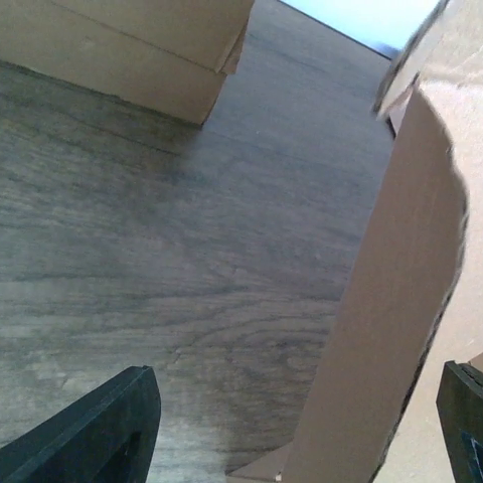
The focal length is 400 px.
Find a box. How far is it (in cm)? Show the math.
Location: (97, 45)
Edges: (8, 61), (237, 61)
Apparent span = 237 − 8 = 229 px
Real span ≈ 15.4 cm
Distance = focal length × real span / apparent span = 400 × 15.4 / 229 = 26.9 cm
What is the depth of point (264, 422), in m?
0.256
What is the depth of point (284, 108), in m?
0.391
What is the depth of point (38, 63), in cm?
26.3
